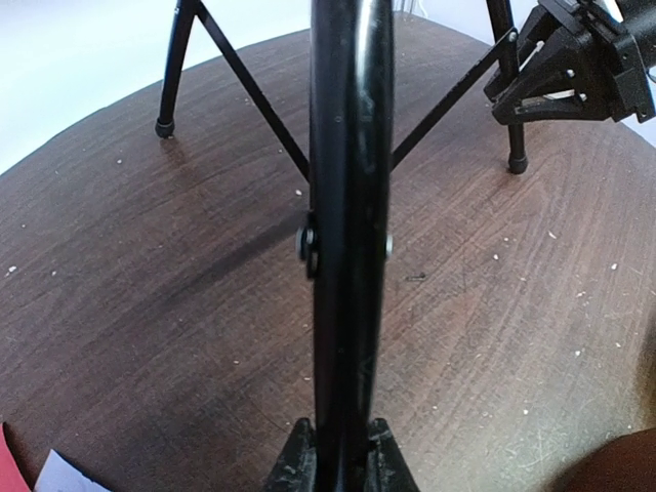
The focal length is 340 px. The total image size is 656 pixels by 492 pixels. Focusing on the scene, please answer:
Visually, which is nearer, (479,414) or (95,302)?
(479,414)

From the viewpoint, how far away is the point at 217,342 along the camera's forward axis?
184 mm

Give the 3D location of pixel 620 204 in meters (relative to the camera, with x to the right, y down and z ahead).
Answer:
(0.302, -0.055, 0.279)

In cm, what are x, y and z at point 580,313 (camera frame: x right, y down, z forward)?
(17.6, 4.1, 20.4)

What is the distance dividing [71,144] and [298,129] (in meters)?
0.257

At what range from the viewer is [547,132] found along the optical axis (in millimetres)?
339

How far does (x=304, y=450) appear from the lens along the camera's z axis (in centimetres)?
6.8

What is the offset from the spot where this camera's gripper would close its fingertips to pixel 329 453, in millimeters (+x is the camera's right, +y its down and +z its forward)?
(-3, -10, -26)

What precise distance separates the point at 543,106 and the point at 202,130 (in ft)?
0.940

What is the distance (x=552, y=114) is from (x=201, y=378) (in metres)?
0.270

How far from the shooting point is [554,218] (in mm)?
256

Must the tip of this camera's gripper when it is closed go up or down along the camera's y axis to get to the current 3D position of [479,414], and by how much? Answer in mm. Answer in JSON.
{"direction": "down", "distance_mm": 34}

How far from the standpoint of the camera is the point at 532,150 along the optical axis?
311 millimetres

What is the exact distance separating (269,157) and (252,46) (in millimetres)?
268

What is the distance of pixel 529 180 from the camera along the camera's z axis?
11.09 inches

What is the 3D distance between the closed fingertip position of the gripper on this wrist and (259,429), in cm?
8.4

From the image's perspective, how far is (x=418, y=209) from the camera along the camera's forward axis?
0.250m

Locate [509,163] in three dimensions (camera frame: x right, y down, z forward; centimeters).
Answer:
(15.9, -8.5, 28.3)

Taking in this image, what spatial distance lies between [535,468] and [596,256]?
18.3cm

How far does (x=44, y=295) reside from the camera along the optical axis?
188 mm

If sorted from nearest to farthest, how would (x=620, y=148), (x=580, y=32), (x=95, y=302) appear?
(x=580, y=32)
(x=95, y=302)
(x=620, y=148)

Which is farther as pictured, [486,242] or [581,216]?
[581,216]

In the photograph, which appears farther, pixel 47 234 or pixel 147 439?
pixel 47 234

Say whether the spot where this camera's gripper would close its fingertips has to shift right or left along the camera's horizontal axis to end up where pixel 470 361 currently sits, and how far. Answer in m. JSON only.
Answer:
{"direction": "right", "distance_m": 0.077}

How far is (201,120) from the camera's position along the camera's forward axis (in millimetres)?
306

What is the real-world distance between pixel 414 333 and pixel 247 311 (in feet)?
0.322

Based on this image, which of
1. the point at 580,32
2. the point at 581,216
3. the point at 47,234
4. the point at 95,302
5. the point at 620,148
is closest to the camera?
the point at 580,32
